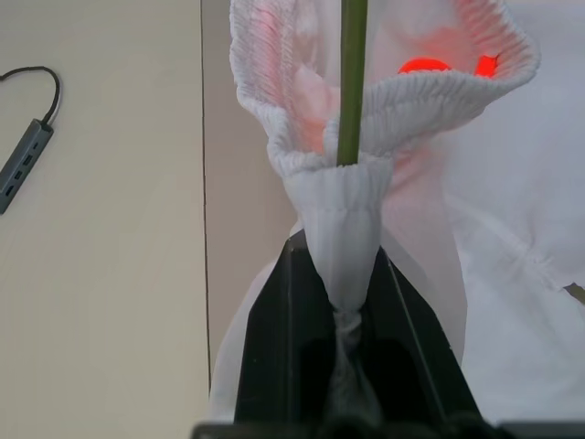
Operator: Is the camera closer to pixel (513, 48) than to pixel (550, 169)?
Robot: Yep
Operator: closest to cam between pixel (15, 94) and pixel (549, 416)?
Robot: Pixel (549, 416)
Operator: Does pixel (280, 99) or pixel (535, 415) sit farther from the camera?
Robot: Pixel (535, 415)
